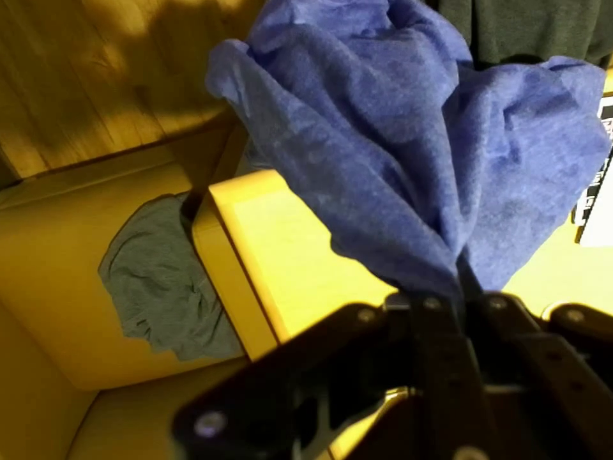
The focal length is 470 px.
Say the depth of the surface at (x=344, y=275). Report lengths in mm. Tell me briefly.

The distance between the lens and the surface at (x=344, y=275) is 717 millimeters.

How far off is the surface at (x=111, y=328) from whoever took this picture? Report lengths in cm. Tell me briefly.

The surface at (x=111, y=328) lies at roughly 115.5 centimeters from the camera.

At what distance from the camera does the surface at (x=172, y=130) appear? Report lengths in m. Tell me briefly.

Relative to the camera, the surface at (x=172, y=130) sits at a depth of 1.415 meters.

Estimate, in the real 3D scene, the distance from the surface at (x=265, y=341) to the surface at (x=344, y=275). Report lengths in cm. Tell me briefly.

Straight-line distance, the surface at (x=265, y=341) to the surface at (x=344, y=275): 24.8 centimeters.

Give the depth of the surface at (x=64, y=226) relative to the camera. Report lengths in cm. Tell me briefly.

The surface at (x=64, y=226) has a depth from the camera of 103.4 centimeters.

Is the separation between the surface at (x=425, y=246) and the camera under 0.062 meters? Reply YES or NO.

NO.

